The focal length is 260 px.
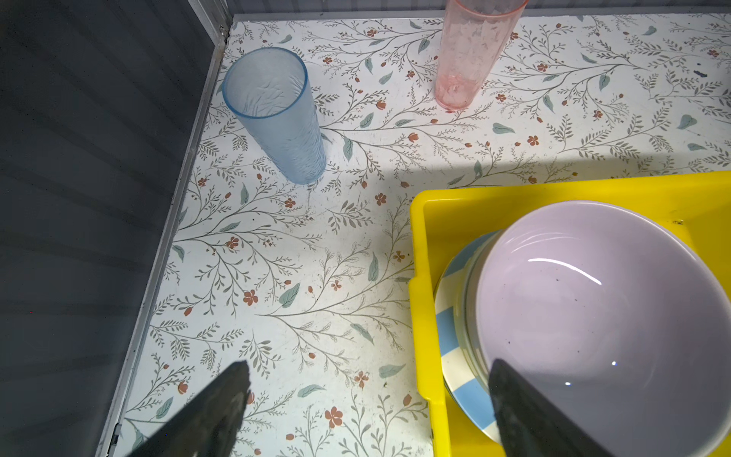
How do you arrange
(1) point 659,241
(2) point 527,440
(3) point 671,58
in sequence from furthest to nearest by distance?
(3) point 671,58 > (1) point 659,241 > (2) point 527,440

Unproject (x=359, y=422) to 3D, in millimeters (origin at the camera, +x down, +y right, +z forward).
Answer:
(198, -7, 279)

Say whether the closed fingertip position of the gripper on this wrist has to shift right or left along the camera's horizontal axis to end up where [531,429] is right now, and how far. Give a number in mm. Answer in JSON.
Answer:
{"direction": "right", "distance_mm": 46}

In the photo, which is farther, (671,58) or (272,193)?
(671,58)

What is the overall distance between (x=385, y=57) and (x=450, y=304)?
1.259 feet

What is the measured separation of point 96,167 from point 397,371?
42.5 centimetres

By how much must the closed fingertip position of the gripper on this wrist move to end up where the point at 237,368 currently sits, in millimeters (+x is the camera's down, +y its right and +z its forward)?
(-6, -44, -5)

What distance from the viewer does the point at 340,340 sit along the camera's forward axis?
0.30 metres

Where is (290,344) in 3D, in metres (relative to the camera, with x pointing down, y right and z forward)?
(0.129, -0.090, 0.307)

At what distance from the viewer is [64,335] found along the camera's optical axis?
0.939 ft

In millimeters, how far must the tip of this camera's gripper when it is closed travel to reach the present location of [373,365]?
223

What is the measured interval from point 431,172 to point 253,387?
0.34 m

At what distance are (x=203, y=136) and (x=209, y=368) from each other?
1.026 feet

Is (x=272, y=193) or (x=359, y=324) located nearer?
(x=359, y=324)

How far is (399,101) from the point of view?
0.41m

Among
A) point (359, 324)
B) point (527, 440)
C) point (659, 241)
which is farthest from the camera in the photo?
point (359, 324)

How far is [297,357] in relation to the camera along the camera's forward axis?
0.30 metres

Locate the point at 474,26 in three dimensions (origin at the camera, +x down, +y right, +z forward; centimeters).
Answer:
(-20.0, 11.5, 27.3)

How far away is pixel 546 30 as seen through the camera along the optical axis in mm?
431

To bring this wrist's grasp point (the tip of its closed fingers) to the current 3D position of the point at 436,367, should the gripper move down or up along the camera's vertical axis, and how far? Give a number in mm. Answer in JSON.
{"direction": "down", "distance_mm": 52}

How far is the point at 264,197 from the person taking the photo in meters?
0.37

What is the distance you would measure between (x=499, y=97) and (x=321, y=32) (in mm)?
322

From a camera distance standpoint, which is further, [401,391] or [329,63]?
[329,63]

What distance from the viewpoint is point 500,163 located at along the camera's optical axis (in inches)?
14.33

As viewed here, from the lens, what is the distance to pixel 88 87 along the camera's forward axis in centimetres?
30.0

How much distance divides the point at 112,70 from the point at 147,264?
0.24 meters

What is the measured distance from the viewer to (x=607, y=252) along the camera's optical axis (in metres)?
0.20
